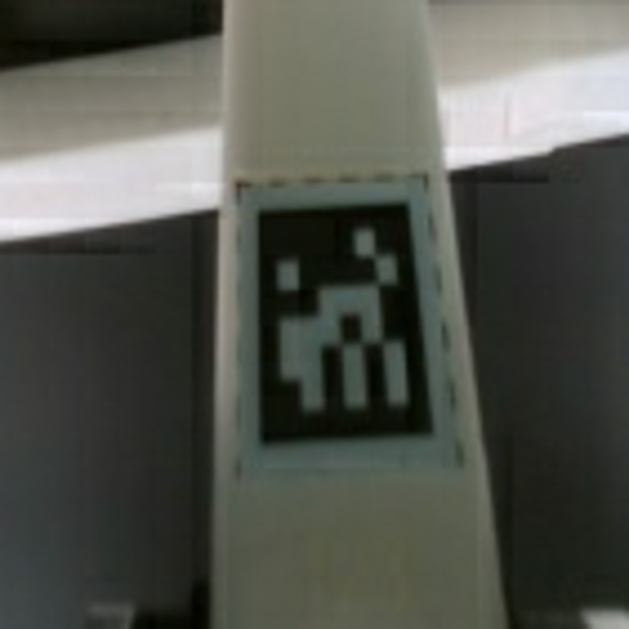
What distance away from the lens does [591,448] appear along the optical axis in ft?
1.194

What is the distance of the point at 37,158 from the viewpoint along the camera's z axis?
0.235 metres

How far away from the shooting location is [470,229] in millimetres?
297

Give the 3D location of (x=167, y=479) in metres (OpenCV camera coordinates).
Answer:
(-0.075, 0.047, 0.359)

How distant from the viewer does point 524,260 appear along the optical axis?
1.003 ft

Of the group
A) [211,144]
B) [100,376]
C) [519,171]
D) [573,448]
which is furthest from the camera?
[573,448]

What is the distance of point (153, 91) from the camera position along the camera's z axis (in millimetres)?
242

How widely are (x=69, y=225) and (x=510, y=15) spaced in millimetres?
155

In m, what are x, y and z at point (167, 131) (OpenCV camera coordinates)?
(-0.049, -0.034, 0.234)

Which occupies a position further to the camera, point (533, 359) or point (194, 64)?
point (533, 359)

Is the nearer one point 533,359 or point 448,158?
point 448,158

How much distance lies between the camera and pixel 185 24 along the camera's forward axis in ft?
0.813

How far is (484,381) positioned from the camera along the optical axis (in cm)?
34.0

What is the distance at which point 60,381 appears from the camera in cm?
32.5

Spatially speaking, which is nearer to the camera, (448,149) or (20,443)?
(448,149)

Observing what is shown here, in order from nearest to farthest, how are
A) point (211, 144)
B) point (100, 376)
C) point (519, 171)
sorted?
point (211, 144)
point (519, 171)
point (100, 376)

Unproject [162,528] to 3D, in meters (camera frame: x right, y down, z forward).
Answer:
(-0.081, 0.065, 0.379)

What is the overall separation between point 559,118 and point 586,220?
0.070 meters

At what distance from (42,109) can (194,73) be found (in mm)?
54

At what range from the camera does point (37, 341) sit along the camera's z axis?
31.4cm

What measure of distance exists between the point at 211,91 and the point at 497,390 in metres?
0.173

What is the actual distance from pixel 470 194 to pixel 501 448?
4.10 inches

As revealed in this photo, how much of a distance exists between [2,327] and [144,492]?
0.088 metres
